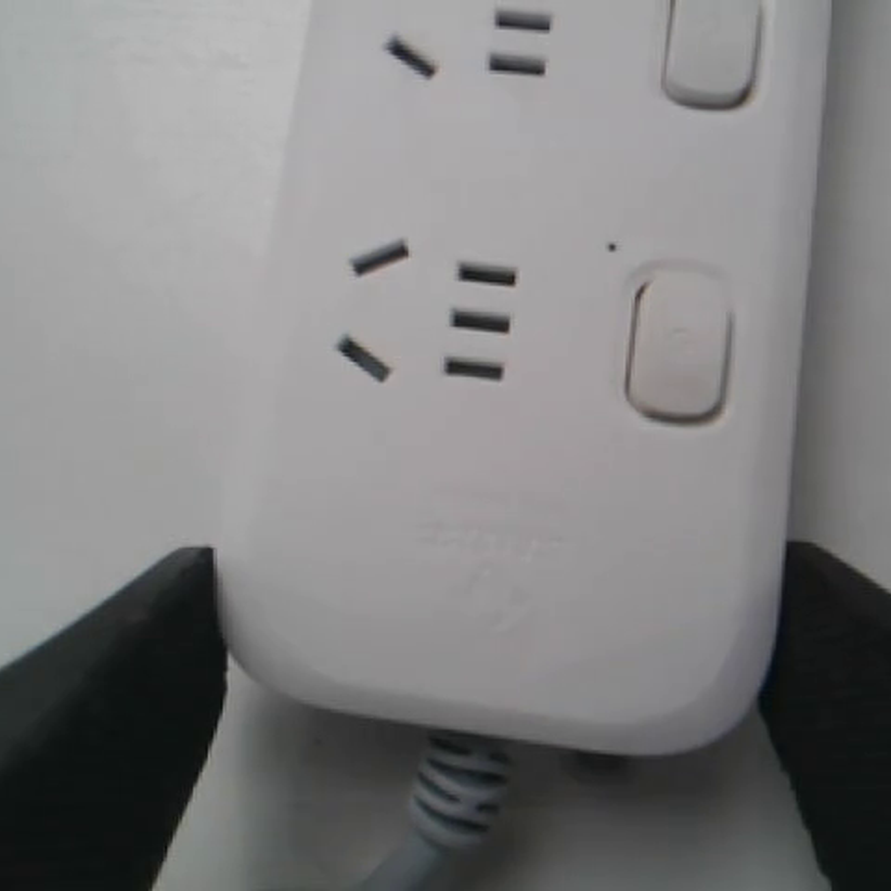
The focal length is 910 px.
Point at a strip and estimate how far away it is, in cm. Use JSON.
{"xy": [511, 464], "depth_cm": 10.6}
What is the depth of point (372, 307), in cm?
10.9
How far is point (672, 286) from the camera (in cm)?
11.0
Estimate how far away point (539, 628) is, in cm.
10.3
